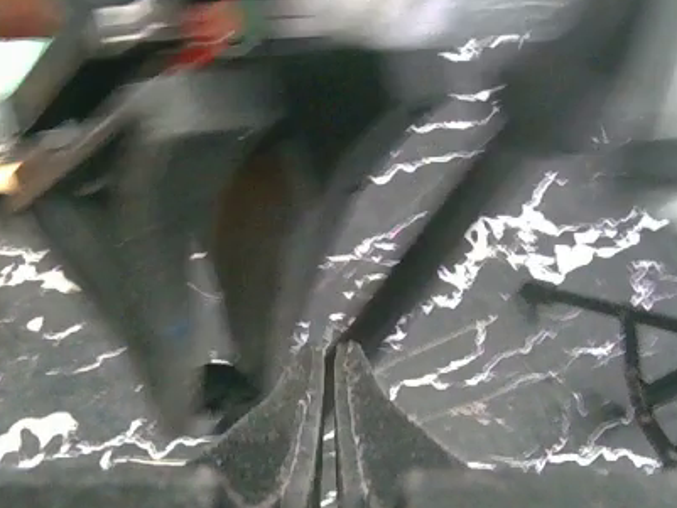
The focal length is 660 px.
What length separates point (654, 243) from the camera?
0.46 m

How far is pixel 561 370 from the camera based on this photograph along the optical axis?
0.39 metres

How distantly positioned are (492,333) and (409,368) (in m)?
0.06

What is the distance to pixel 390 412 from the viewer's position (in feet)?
0.33

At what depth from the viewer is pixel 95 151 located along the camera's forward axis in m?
0.15

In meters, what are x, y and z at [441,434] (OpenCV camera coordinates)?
(0.056, 0.098, 0.358)

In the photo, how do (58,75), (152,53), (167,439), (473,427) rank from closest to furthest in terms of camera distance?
(152,53), (58,75), (167,439), (473,427)

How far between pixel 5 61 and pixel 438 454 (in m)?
0.38

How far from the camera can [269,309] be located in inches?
7.22

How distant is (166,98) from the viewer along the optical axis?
4.81 inches

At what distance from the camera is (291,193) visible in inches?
6.35

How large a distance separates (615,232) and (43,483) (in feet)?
1.54

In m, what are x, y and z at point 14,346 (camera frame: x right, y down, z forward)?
(-0.165, 0.047, 0.334)

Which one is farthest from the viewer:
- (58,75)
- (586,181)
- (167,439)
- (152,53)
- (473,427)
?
(586,181)

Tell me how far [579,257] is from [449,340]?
0.386ft

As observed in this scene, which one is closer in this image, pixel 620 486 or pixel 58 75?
pixel 620 486

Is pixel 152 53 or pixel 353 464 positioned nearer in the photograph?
pixel 353 464

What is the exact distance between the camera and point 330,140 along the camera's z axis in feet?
0.50

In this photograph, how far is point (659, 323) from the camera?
34.1 cm

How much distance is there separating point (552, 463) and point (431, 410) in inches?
2.90

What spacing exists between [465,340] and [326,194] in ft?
0.82

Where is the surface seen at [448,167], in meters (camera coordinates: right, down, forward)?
(0.075, -0.058, 0.454)

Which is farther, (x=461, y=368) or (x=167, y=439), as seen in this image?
(x=461, y=368)
